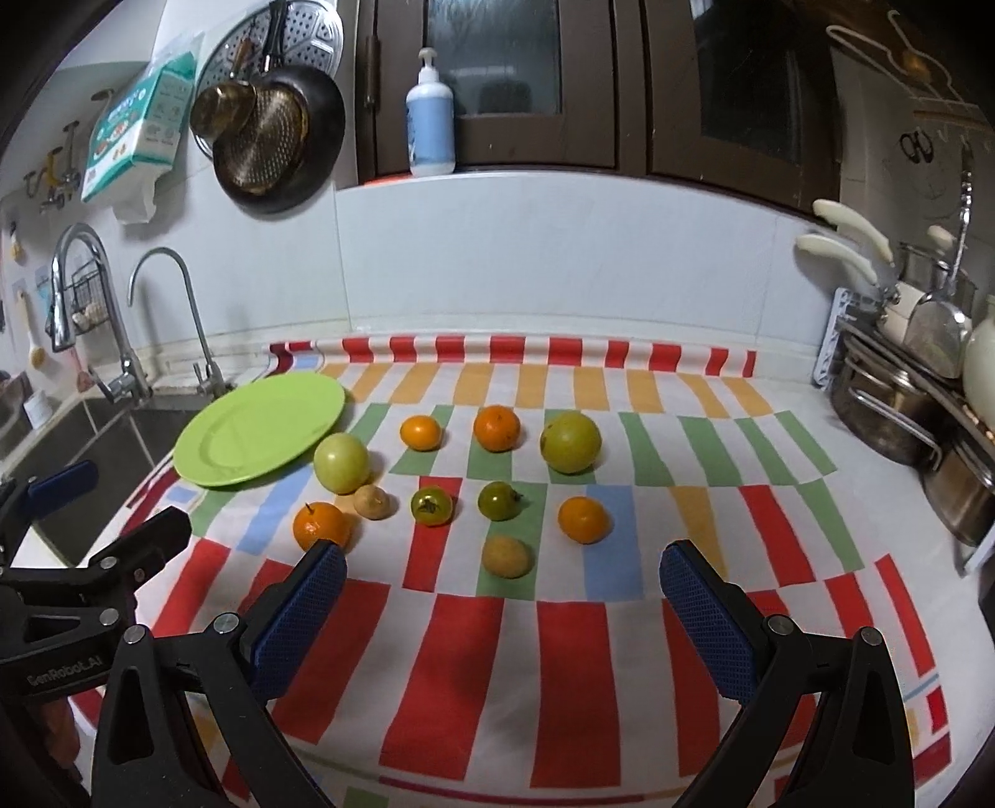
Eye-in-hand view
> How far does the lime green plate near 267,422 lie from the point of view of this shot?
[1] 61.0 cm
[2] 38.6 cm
2
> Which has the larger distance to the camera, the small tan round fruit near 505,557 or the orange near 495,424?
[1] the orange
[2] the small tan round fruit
1
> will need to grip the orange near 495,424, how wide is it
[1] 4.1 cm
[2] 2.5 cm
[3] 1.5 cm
1
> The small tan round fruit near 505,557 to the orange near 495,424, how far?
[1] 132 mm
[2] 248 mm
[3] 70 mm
1
